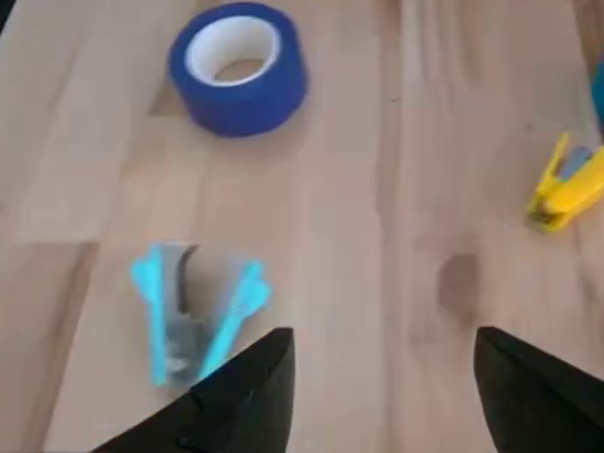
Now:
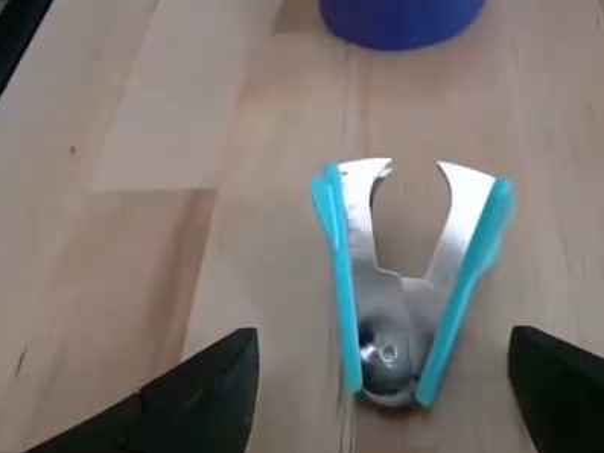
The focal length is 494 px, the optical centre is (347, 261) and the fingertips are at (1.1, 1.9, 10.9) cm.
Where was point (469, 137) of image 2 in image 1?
[268, 210]
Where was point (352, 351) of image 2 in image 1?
[159, 363]
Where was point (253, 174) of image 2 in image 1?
[126, 230]
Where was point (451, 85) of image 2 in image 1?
[267, 167]
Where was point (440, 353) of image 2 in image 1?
[206, 366]
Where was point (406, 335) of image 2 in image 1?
[192, 354]
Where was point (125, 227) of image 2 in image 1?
[36, 269]
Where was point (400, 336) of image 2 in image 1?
[188, 355]
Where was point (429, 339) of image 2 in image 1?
[202, 357]
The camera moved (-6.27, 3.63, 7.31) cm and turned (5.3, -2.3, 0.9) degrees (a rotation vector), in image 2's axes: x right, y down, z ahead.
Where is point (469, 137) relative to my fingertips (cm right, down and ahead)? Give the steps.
Match in image 1: (268, 210)
Lens distortion: small
Corrected for the turn = (268, 210) rotated by (-5.3, 2.3, -0.9) degrees = (288, 257)
Parallax in x = 288 - 469 = -181 px
Pixels from centre = 288 - 347 = -59 px
Depth = (focal length × move right - pixels from centre × move ahead) / parallax = (494 × (-6.27) - (-59) × 7.31) / (-181) = (-3097.38 - (-431.29)) / (-181) = -2666.09 / (-181) = 14.7 cm
Right of the camera = (x - centre x) × depth / focal length = (469 - 347) × 14.7 / 494 = 3.6 cm
Down from the camera = (y - centre y) × depth / focal length = (137 - 261) × 14.7 / 494 = -3.7 cm
From the fingertips = (right, down, depth) - fingertips = (3.6, -3.7, 14.7) - (1.1, 1.9, 10.9) = (2.5, -5.6, 3.8) cm
If I closed now, would that point be between the fingertips? no
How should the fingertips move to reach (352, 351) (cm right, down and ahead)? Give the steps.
Match in image 1: (159, 363)
Lens distortion: small
Corrected for the turn = (159, 363) rotated by (-5.3, 2.3, -0.9) degrees = (179, 413)
Parallax in x = 179 - 352 = -173 px
Pixels from centre = 179 - 347 = -168 px
Depth = (focal length × move right - pixels from centre × move ahead) / parallax = (494 × (-6.27) - (-168) × 7.31) / (-173) = (-3097.38 - (-1228.08)) / (-173) = -1869.3 / (-173) = 10.8 cm
Right of the camera = (x - centre x) × depth / focal length = (352 - 347) × 10.8 / 494 = 0.1 cm
Down from the camera = (y - centre y) × depth / focal length = (351 - 261) × 10.8 / 494 = 2.0 cm
From the fingertips = (right, down, depth) - fingertips = (0.1, 2.0, 10.8) - (1.1, 1.9, 10.9) = (-1.0, 0.1, -0.1) cm
If I closed now, would that point be between the fingertips? yes
